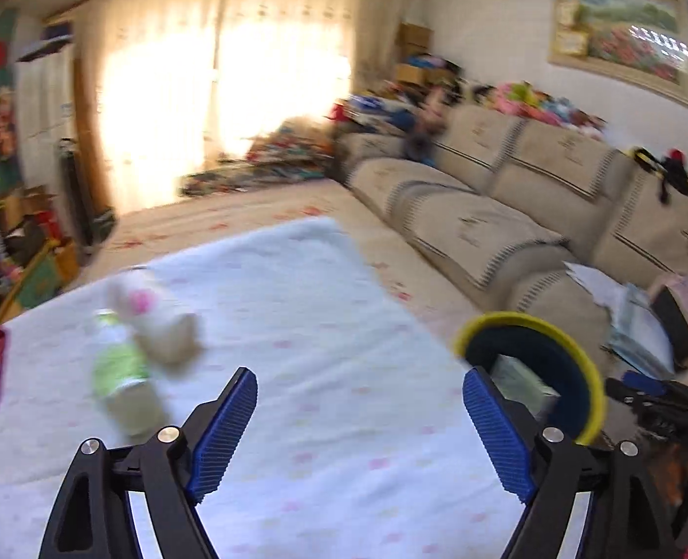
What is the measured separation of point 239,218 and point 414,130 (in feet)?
4.52

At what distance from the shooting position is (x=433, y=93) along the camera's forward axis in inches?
78.99

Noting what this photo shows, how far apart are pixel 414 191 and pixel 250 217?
97.4 cm

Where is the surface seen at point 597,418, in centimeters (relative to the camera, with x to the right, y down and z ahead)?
(30.0, 16.1, 23.6)

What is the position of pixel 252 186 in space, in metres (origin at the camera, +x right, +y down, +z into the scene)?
(-0.723, -0.736, 2.239)

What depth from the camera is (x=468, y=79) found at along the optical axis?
72.72 inches

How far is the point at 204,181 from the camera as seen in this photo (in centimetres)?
219.5

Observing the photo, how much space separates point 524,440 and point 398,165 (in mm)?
1859

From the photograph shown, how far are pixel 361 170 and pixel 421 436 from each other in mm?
1887

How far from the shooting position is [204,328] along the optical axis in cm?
28.2

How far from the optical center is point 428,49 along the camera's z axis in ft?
7.09

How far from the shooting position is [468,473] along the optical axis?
17.4 centimetres

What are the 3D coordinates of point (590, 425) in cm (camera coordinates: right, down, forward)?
(28.9, 16.8, 23.6)

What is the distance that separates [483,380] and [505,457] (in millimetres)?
30

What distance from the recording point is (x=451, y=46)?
1913mm

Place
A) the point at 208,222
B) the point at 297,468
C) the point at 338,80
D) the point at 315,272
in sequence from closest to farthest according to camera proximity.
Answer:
1. the point at 297,468
2. the point at 315,272
3. the point at 208,222
4. the point at 338,80

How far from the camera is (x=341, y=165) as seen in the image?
2192 millimetres

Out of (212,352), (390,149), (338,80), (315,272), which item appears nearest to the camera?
(212,352)

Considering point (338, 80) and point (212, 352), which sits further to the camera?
point (338, 80)

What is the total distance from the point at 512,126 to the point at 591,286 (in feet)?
3.79

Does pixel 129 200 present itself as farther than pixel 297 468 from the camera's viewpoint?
Yes

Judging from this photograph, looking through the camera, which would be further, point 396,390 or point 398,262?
point 398,262

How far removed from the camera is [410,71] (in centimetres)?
204.1
